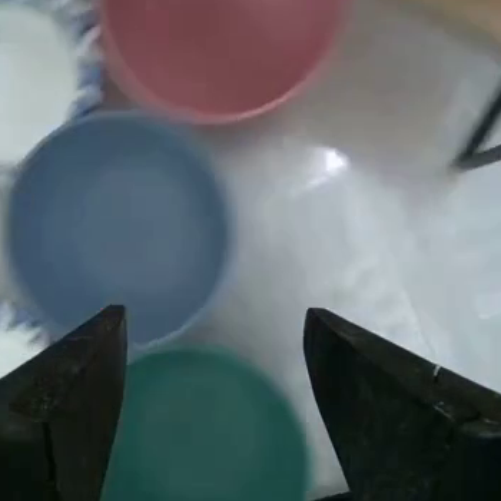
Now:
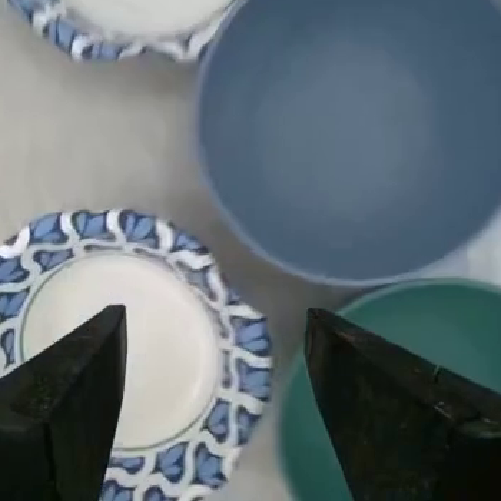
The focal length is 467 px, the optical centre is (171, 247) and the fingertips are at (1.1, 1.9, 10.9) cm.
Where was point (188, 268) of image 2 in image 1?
[25, 338]
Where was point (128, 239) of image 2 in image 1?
out of view
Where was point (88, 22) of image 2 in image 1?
out of view
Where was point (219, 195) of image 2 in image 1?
[23, 287]
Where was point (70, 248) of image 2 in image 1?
out of view
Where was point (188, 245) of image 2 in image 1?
[25, 320]
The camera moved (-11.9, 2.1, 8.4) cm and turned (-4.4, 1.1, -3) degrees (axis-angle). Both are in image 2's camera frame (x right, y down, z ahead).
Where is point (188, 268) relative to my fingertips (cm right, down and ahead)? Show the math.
Same point in image 1: (25, 338)
Lens distortion: small
Corrected for the turn = (25, 338) rotated by (4.4, -1.1, 3) degrees = (13, 294)
Disparity in x = 13 - 188 = -175 px
Pixels from centre = 13 - 171 = -158 px
Depth = (focal length * move right - pixels from centre * move ahead) / disparity = (467 * (-11.9) - (-158) * 8.4) / (-175) = (-5557.3 - (-1327.2)) / (-175) = -4230.1 / (-175) = 24.2 cm
Right of the camera = (x - centre x) * depth / focal length = (188 - 171) * 24.2 / 467 = 0.9 cm
Down from the camera = (y - centre y) * depth / focal length = (268 - 247) * 24.2 / 467 = 1.1 cm
From the fingertips = (right, down, depth) - fingertips = (0.9, 1.1, 24.2) - (1.1, 1.9, 10.9) = (-0.2, -0.8, 13.3) cm
Would the fingertips close on that exact spot? no
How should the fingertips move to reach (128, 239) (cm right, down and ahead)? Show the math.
Same point in image 1: out of view, so can't triangulate
Depth by eye: about 24.9 cm
Right of the camera = (x - centre x) * depth / focal length = (128 - 171) * 24.9 / 467 = -2.3 cm
Down from the camera = (y - centre y) * depth / focal length = (239 - 247) * 24.9 / 467 = -0.4 cm
From the fingertips = (right, down, depth) - fingertips = (-2.3, -0.4, 24.9) - (1.1, 1.9, 10.9) = (-3.4, -2.3, 14.0) cm
Would the fingertips close on that exact spot? no
